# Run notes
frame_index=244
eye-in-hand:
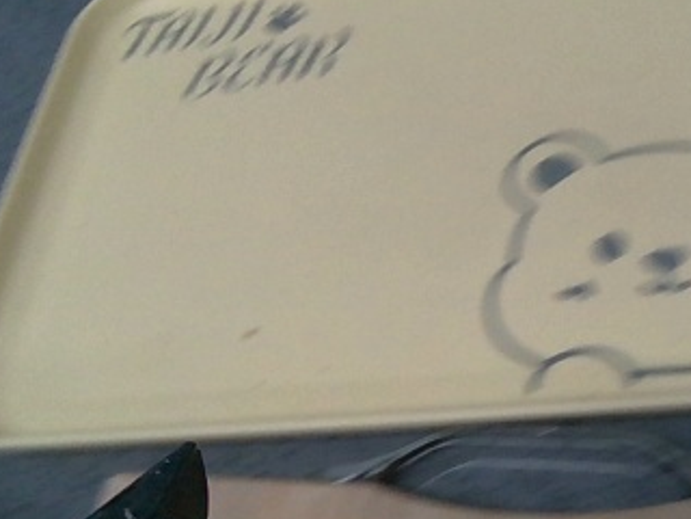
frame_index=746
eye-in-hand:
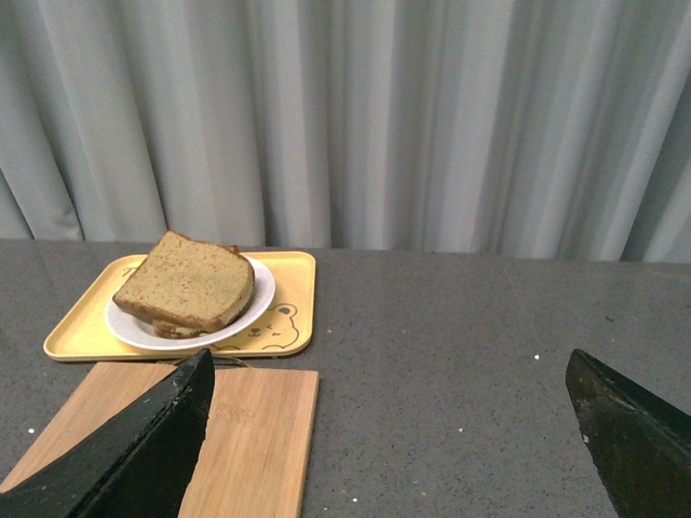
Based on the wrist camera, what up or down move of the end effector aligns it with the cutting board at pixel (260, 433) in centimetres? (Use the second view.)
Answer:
24.9 cm down
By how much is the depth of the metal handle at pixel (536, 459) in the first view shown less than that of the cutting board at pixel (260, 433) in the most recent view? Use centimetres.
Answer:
15.7 cm
